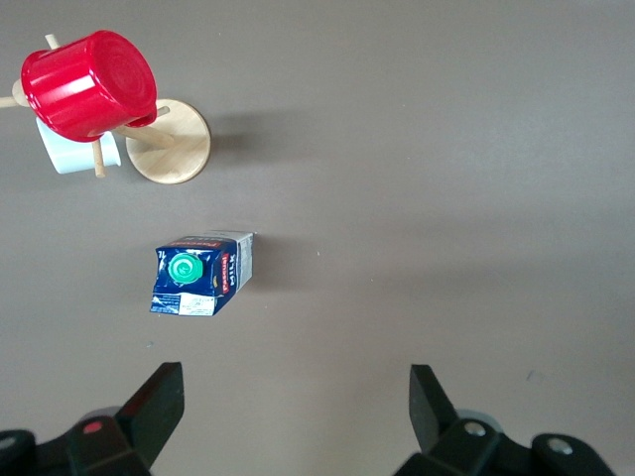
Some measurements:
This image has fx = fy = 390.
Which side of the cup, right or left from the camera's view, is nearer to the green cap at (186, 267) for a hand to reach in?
Right
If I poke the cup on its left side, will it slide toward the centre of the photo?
Yes
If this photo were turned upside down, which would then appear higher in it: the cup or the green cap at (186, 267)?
The green cap
